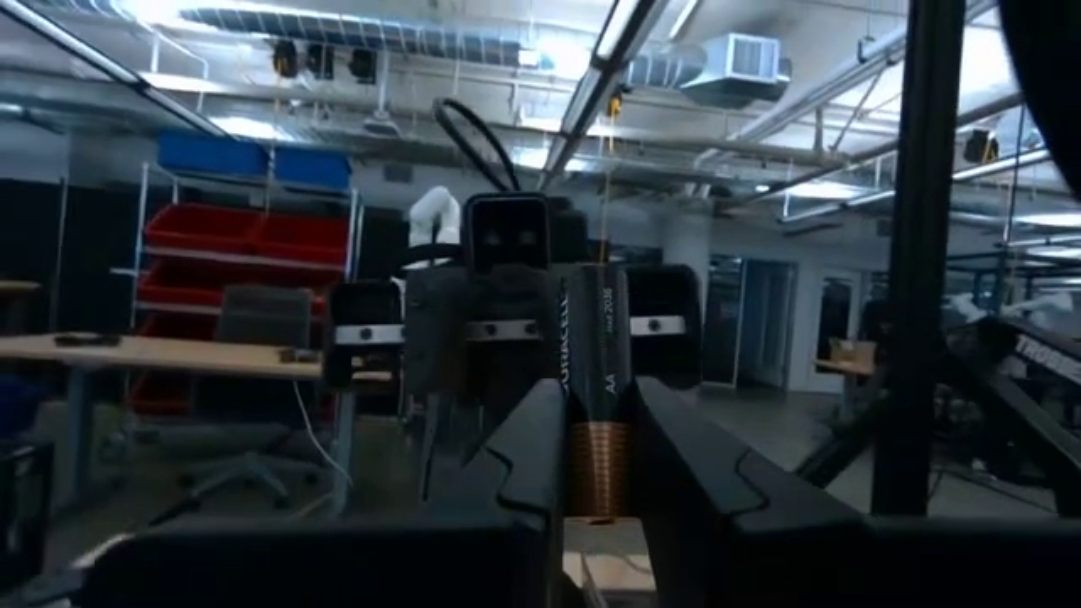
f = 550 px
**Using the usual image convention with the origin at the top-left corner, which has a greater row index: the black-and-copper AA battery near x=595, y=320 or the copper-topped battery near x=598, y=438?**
The copper-topped battery

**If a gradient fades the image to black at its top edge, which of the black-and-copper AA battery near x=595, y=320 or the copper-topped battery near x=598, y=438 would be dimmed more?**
The black-and-copper AA battery

